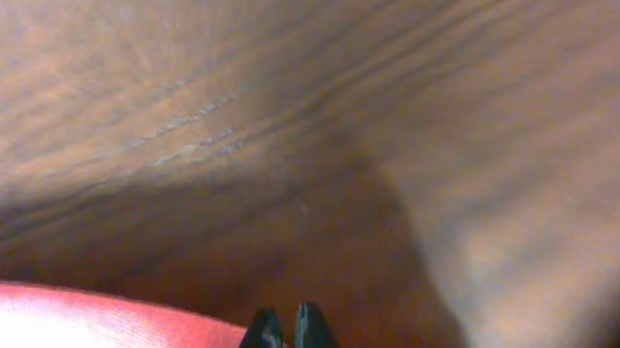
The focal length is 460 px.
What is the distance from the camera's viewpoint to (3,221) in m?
0.164

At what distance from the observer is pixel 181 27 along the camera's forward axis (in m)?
0.155

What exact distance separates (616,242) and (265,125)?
0.380 ft

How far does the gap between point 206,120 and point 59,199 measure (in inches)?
2.48

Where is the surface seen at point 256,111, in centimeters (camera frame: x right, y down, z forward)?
(-1.8, -2.1, 15.3)

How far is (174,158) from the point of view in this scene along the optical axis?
15.7cm

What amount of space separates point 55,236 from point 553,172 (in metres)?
0.172

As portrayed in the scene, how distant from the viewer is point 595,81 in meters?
0.143

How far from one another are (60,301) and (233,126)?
8.5cm

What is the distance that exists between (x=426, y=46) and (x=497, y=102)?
0.093ft

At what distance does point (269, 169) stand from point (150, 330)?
0.218ft

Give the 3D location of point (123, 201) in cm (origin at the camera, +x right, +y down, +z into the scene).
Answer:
(-6.7, 1.0, 15.9)

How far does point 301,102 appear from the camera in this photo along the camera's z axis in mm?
152

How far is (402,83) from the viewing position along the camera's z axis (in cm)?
14.8

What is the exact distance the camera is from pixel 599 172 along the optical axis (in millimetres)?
143

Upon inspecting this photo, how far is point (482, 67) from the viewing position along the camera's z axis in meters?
0.146

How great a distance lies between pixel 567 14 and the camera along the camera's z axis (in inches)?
5.62

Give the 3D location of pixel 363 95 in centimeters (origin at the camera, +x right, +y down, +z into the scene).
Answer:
(1.7, -2.6, 14.9)
